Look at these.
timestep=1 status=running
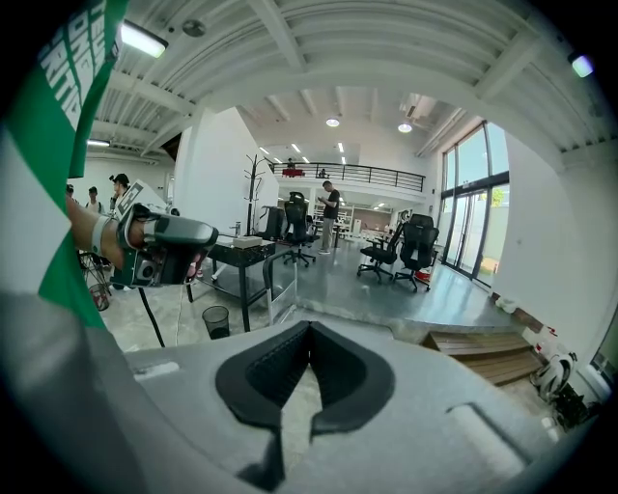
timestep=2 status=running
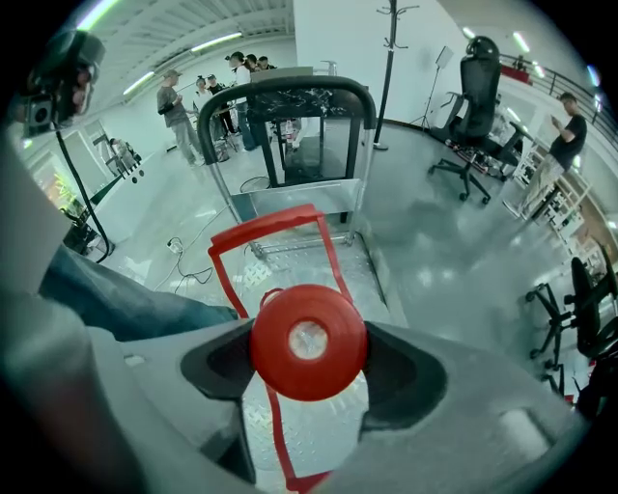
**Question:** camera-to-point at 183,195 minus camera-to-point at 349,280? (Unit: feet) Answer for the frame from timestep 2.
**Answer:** 2.8 feet.

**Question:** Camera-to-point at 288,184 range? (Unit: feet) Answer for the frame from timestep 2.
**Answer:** 2.5 feet.

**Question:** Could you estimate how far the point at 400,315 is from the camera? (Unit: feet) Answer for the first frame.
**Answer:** 4.4 feet.

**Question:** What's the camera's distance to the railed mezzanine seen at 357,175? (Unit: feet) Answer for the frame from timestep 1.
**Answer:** 20.4 feet.

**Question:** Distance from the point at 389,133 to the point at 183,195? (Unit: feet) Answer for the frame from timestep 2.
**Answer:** 10.2 feet.

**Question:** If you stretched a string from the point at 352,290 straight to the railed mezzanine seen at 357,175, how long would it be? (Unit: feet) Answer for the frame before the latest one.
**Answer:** 20.3 feet.

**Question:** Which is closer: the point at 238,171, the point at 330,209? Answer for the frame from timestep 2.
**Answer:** The point at 330,209.

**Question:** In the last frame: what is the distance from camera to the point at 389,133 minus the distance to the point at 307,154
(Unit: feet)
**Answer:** 2.4 feet.

